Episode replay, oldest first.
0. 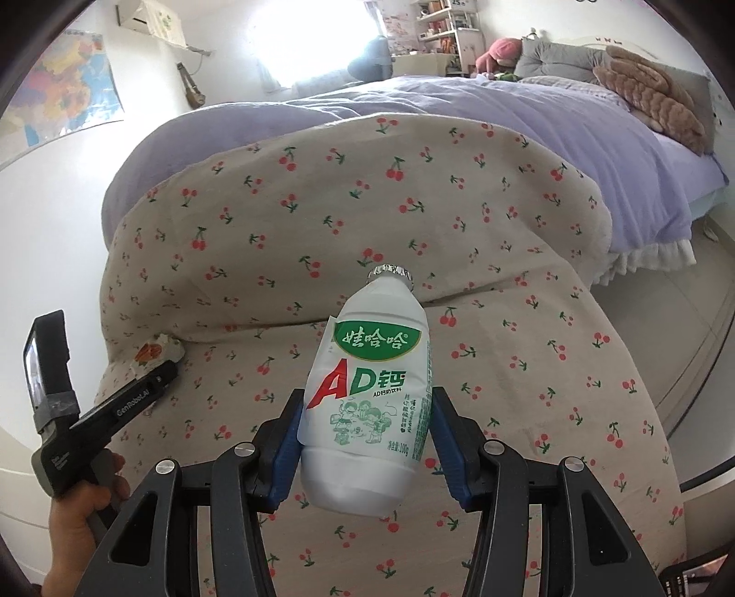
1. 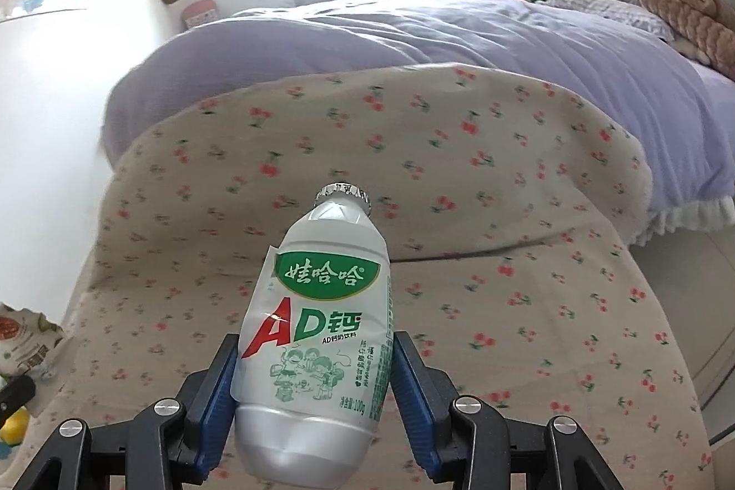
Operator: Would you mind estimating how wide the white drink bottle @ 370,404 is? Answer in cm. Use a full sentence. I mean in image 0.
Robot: The white drink bottle @ 370,404 measures 5.1 centimetres across.
